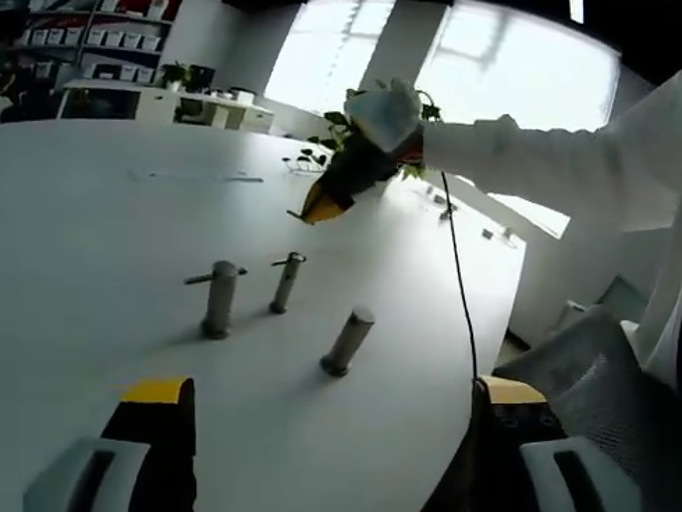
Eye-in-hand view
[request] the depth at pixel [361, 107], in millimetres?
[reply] 278
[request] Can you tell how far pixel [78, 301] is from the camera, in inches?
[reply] 6.8
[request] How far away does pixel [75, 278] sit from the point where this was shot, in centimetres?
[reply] 18.9
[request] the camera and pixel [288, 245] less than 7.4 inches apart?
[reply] Nope.
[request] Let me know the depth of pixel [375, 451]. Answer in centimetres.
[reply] 18.3
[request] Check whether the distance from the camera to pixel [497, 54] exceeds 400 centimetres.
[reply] Nope.
